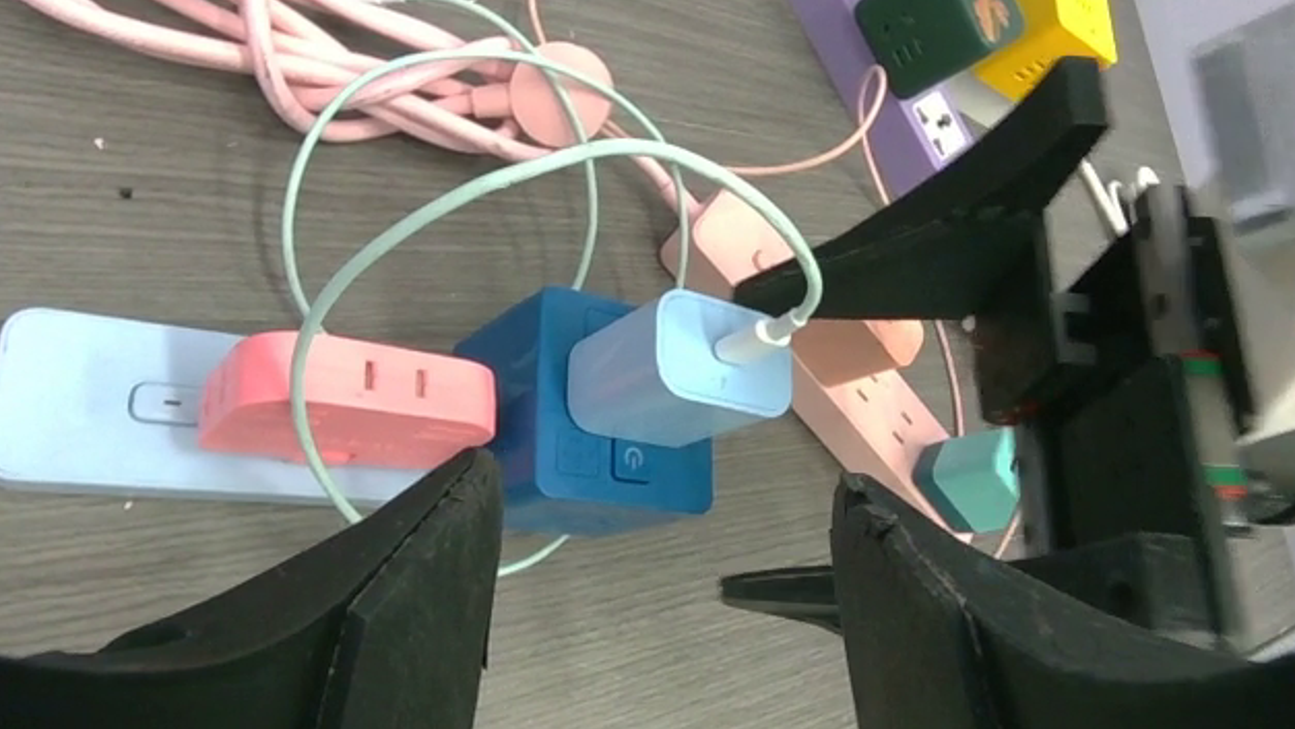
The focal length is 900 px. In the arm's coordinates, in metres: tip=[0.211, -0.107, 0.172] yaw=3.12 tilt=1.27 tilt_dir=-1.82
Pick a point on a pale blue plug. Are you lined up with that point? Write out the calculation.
Pale blue plug: pixel (651, 389)
Spot straight below the gripper: (351, 570)
Error right in the picture ≈ 0.028 m
Error up in the picture ≈ 0.034 m
Picture right, in the arm's axes = (cos(yaw), sin(yaw)) = (cos(3.12), sin(3.12)) = (-1.000, 0.022)
Picture up, in the arm's axes = (-sin(yaw), cos(yaw)) = (-0.022, -1.000)
Move = error right × picture right + error up × picture up = 0.028 × (-1.000, 0.022) + 0.034 × (-0.022, -1.000) = (-0.029, -0.033) m
Goal = tip + move = (0.211, -0.107) + (-0.029, -0.033) = (0.182, -0.140) m
Distance to move = √((-0.029)² + (-0.033)²) = 0.044 m
Lined up (within 0.02 m)? 0.044 ≥ 0.02, so no
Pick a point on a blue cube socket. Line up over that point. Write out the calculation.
Blue cube socket: pixel (591, 484)
Spot straight below the gripper: (351, 570)
Error right in the picture ≈ 0.034 m
Error up in the picture ≈ 0.018 m
Picture right, in the arm's axes = (cos(yaw), sin(yaw)) = (cos(3.12), sin(3.12)) = (-1.000, 0.022)
Picture up, in the arm's axes = (-sin(yaw), cos(yaw)) = (-0.022, -1.000)
Move = error right × picture right + error up × picture up = 0.034 × (-1.000, 0.022) + 0.018 × (-0.022, -1.000) = (-0.034, -0.017) m
Goal = tip + move = (0.211, -0.107) + (-0.034, -0.017) = (0.177, -0.124) m
Distance to move = √((-0.034)² + (-0.017)²) = 0.038 m
Already lined up (within 0.02 m)? 0.038 ≥ 0.02, so no
